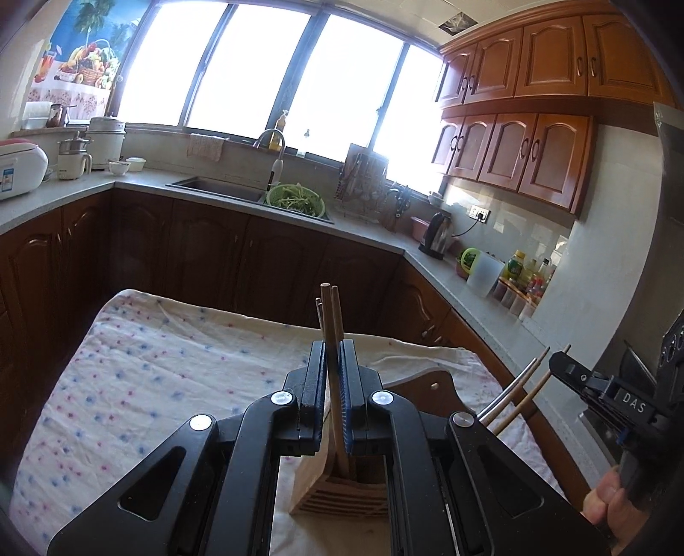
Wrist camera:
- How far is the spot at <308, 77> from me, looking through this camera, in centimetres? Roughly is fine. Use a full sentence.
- The camera is separated from the spot at <308, 77> by 140 centimetres.
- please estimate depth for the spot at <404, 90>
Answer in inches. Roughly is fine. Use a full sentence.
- The distance from the camera to the spot at <404, 90> is 59 inches.
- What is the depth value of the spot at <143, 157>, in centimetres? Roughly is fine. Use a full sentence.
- The camera sees the spot at <143, 157> at a depth of 127 centimetres.
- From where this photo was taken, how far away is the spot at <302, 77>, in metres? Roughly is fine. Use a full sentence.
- From the viewpoint of this photo, the spot at <302, 77> is 1.39 metres away.
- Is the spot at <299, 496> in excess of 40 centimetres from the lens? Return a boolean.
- false
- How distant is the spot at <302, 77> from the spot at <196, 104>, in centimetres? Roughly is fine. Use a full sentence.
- The spot at <196, 104> and the spot at <302, 77> are 75 centimetres apart.
